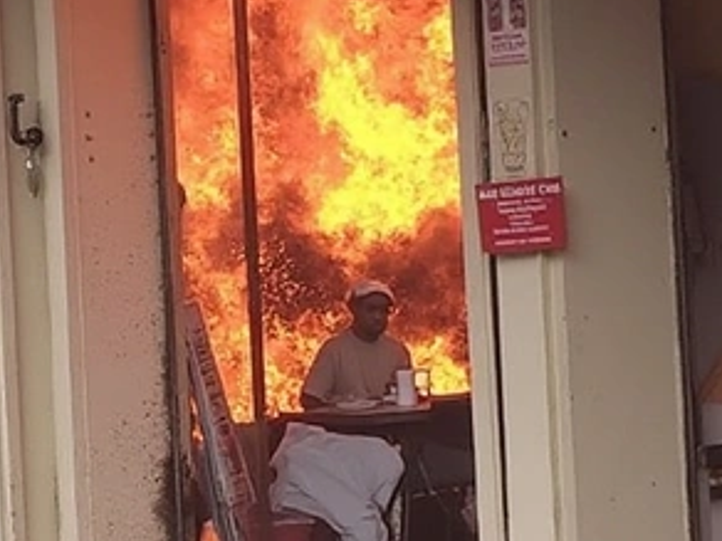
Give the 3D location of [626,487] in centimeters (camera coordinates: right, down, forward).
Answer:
(75, 61, 894)

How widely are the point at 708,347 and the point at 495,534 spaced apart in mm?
1128

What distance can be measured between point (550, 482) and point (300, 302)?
13.2 ft

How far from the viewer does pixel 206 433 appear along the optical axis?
1072 centimetres

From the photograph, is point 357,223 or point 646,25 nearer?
point 646,25

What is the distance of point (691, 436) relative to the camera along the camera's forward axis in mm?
9100

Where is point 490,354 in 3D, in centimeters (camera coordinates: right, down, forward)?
(37, 24, 902)

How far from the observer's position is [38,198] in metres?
10.3

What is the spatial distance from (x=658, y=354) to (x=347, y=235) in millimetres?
3783

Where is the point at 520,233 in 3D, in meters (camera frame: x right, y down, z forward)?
(0.45, -0.10, 8.86)

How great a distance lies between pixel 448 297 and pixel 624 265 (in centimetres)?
378

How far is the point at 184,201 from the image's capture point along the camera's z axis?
11.0 m

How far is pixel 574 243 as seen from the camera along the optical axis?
8.85m

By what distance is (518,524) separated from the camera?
29.3ft

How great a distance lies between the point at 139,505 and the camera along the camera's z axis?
409 inches

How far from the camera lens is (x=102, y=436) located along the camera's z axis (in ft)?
33.8

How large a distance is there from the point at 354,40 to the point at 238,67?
1091 mm

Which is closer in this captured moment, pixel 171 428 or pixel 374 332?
pixel 171 428

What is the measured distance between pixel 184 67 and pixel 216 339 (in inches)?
40.5

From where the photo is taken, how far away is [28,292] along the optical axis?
33.9ft

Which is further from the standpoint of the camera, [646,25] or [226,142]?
[226,142]
